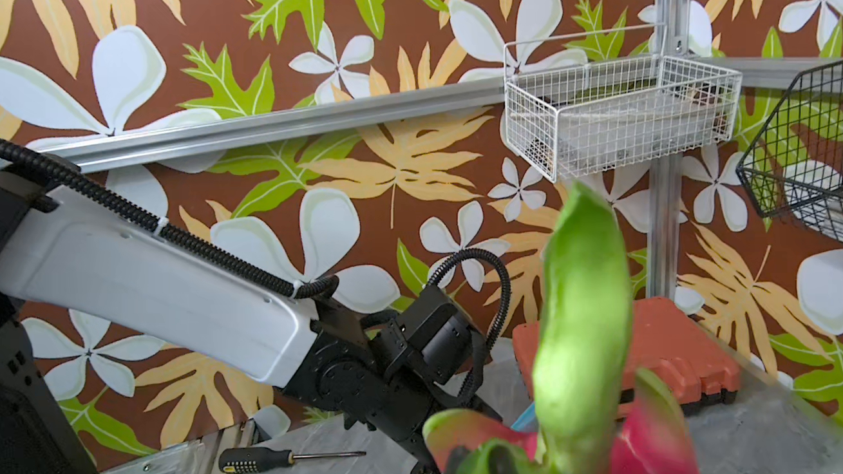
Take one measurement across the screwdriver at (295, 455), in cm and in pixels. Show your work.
True span: about 19.0 cm
Opposite edges: (218, 462), (364, 450)
Span in the image = sqrt((364 - 218)^2 + (462 - 450)^2) = 146 px
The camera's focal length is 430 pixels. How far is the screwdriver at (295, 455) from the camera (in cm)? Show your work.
Distance = focal length * true span / span in the image = 430 * 19.0 / 146 = 56.0 cm
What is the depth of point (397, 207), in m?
0.631
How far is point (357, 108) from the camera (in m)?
0.541
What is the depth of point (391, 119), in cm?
55.6
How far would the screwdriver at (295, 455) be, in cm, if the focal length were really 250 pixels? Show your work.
Distance = focal length * true span / span in the image = 250 * 19.0 / 146 = 32.5 cm
